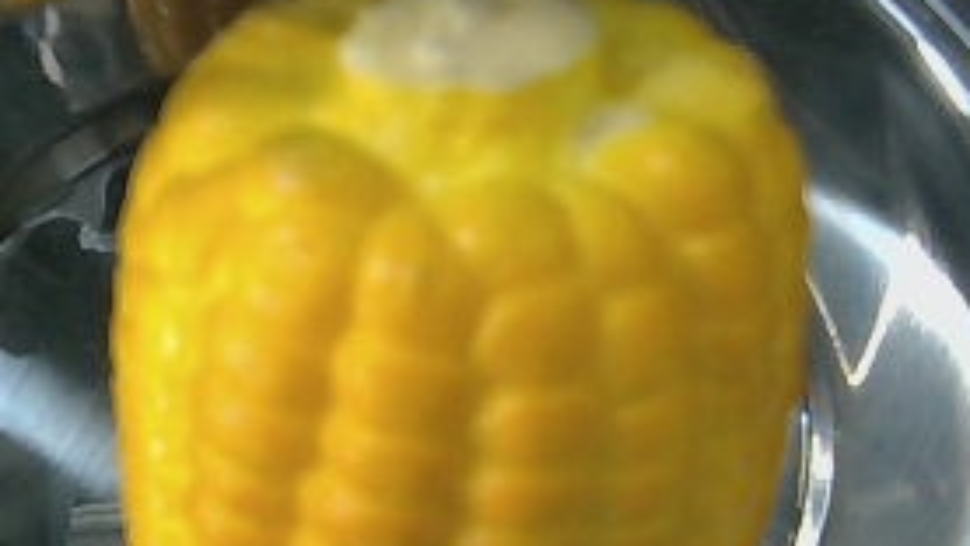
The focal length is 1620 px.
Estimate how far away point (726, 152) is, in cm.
10.6
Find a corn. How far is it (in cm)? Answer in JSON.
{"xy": [463, 309], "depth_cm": 9.9}
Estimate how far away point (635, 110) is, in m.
0.106
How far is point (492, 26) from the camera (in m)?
0.109
